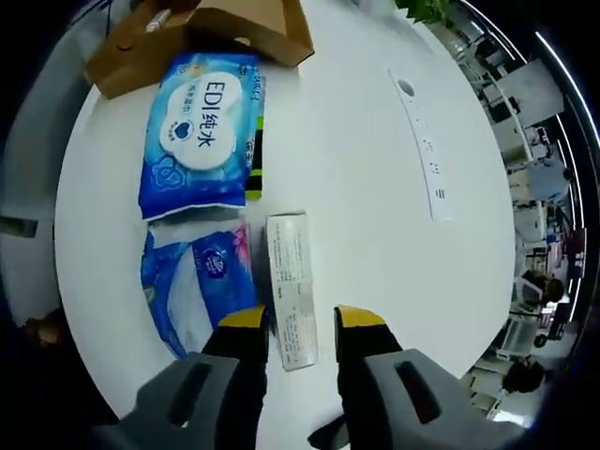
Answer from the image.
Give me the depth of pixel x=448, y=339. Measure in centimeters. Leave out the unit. 24.7
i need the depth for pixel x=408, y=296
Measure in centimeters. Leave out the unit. 22.5
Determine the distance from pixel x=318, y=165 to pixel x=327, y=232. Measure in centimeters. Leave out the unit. 7.3
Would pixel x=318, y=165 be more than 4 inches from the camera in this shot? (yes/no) yes
